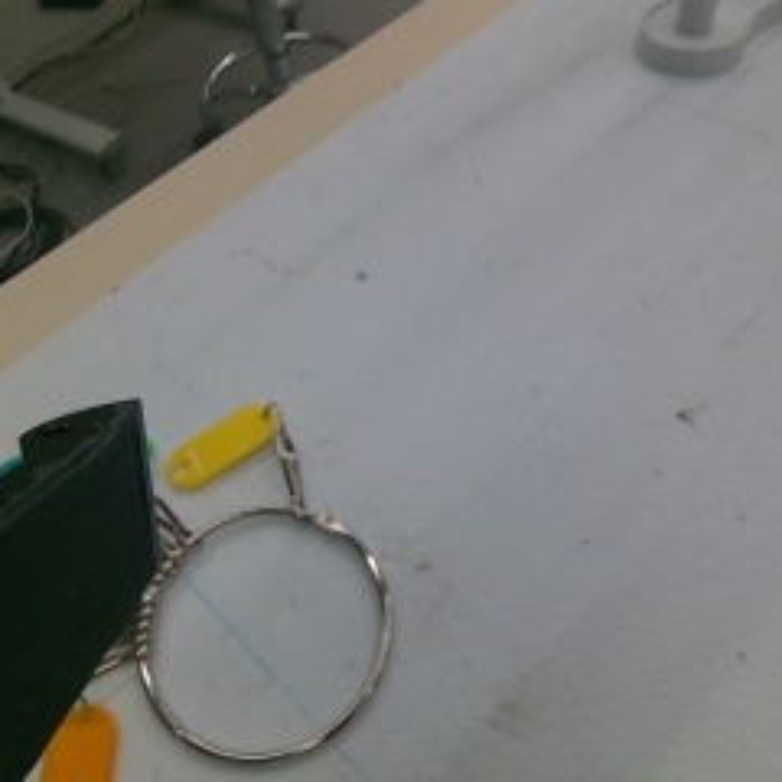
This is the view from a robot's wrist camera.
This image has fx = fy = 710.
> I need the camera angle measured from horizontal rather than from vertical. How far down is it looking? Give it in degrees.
~55 deg
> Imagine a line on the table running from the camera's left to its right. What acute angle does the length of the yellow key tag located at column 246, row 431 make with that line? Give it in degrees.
~33 deg
